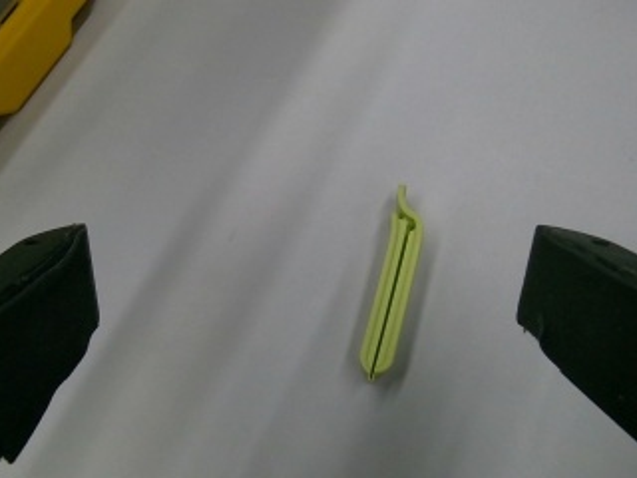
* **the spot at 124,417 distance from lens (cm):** 14.6
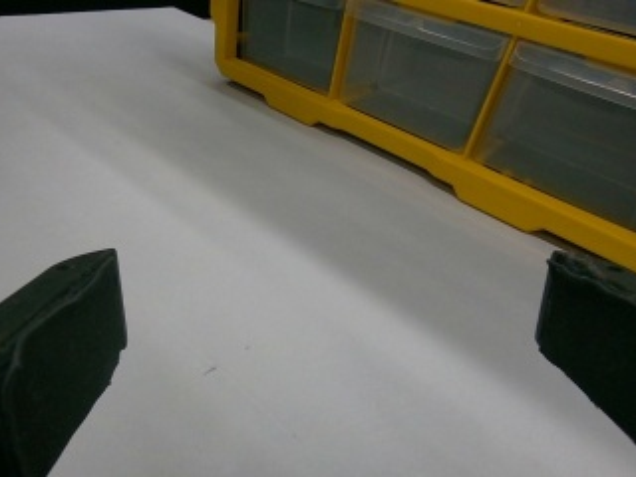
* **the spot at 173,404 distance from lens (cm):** 15.6
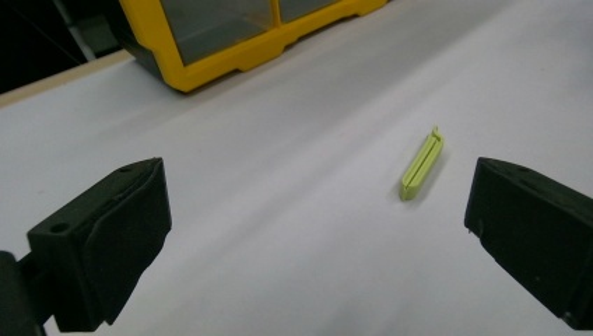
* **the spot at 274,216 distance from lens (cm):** 18.3
